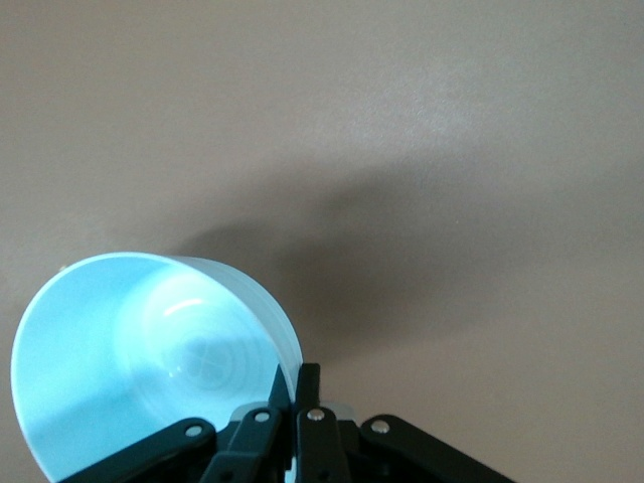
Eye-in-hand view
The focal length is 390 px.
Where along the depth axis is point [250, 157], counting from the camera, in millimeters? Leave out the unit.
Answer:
257
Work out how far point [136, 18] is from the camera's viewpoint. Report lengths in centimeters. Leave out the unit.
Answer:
25.0
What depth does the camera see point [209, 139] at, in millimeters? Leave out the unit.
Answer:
258
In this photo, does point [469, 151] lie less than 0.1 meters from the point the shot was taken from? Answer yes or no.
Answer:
No.
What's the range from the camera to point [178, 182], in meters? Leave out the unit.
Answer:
0.265
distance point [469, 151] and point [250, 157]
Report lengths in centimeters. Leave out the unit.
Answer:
14.0
